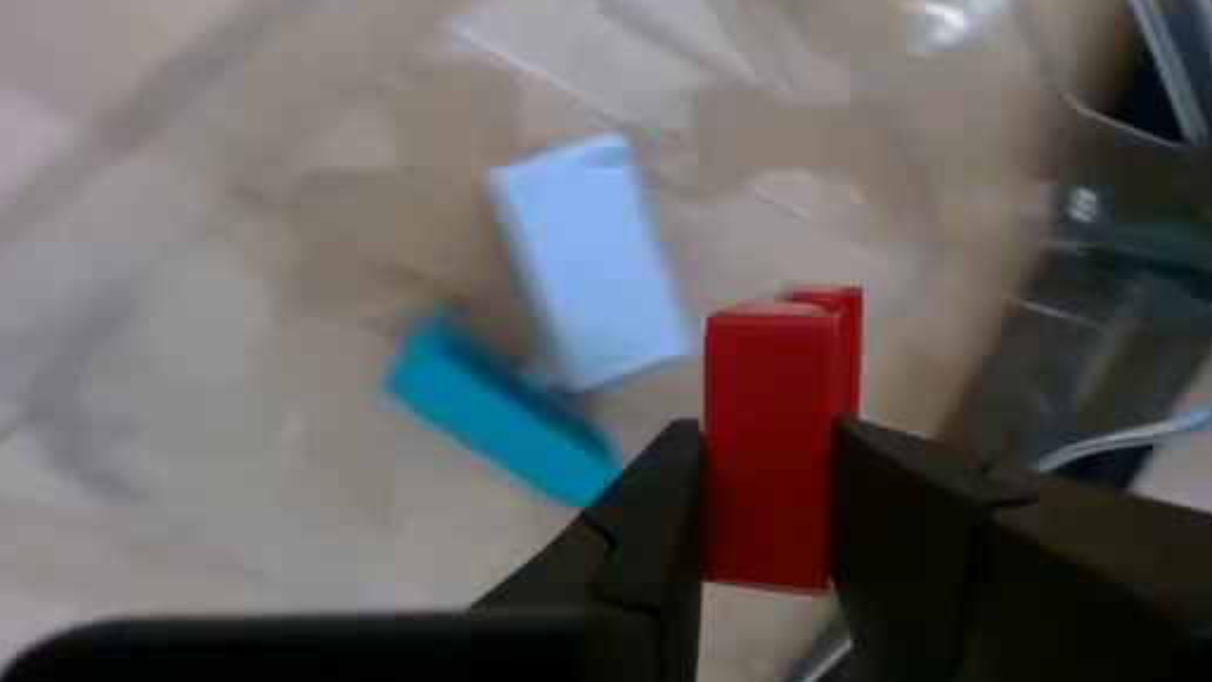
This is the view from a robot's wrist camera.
- gripper opening for the red block located at (775,372) (inches): 0.6
- the red block located at (775,372) distance to camera (inches): 3.7
- longest extent of the red block located at (775,372) (inches): 1.4
